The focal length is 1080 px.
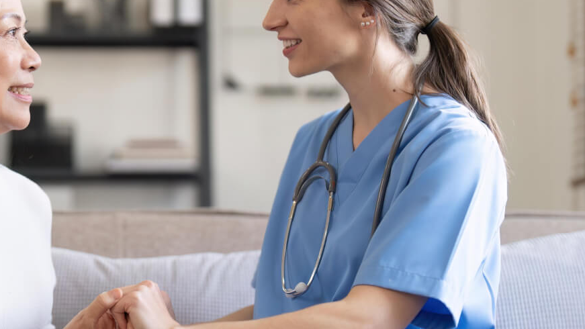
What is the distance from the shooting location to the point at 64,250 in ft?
5.88

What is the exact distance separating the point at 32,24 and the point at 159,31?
1.50 ft

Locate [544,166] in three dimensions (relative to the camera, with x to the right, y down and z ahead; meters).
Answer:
(0.83, 0.01, 3.72)

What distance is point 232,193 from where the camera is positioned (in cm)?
375

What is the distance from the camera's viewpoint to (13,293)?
1405mm

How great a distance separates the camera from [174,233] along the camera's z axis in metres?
1.92

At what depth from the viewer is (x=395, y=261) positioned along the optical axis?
1242mm

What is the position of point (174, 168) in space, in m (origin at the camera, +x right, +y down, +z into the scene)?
(-0.39, 0.01, 3.53)

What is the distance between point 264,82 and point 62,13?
0.74m

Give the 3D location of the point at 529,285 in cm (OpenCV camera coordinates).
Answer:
(37, 19, 176)

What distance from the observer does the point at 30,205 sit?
154 cm

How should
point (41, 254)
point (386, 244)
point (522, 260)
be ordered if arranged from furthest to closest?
point (522, 260) > point (41, 254) > point (386, 244)

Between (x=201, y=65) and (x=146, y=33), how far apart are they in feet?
0.73

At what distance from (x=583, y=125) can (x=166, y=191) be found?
4.47ft

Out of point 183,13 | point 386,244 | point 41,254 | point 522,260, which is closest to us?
point 386,244

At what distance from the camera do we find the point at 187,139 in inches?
147

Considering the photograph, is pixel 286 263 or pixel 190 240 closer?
pixel 286 263

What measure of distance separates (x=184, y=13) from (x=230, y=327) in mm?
2400

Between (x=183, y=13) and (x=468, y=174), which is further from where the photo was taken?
(x=183, y=13)

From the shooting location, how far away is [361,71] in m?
1.46

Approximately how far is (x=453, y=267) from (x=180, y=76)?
2601 mm

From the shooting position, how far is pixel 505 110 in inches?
148

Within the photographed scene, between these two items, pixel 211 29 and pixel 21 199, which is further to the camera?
pixel 211 29
